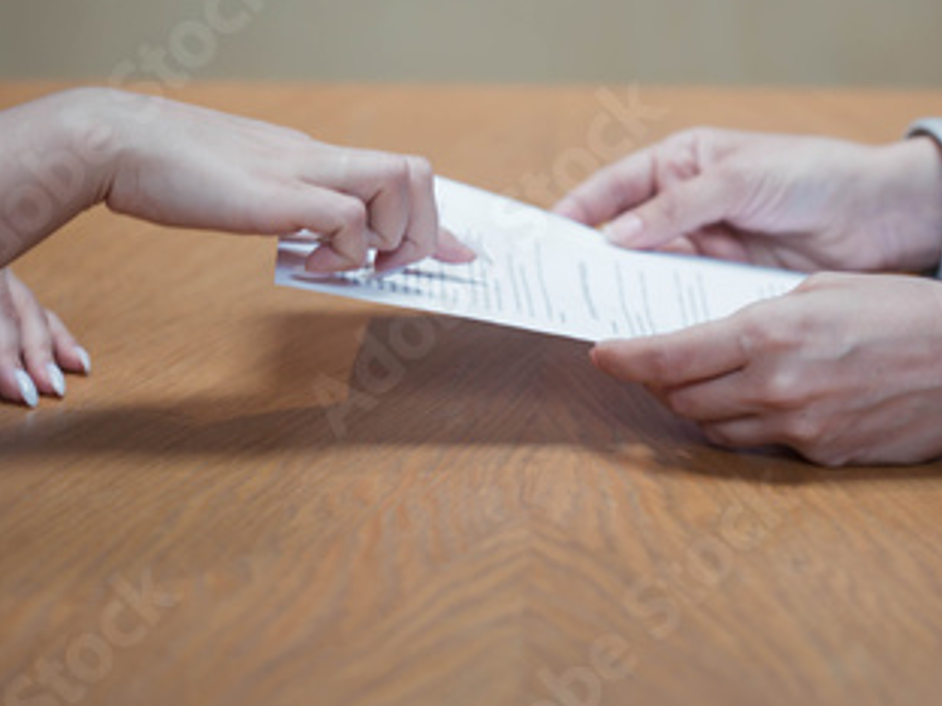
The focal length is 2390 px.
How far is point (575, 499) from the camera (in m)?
0.811
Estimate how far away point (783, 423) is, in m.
0.855
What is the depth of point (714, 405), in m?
0.859
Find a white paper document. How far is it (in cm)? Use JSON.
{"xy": [551, 276], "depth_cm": 94.5}
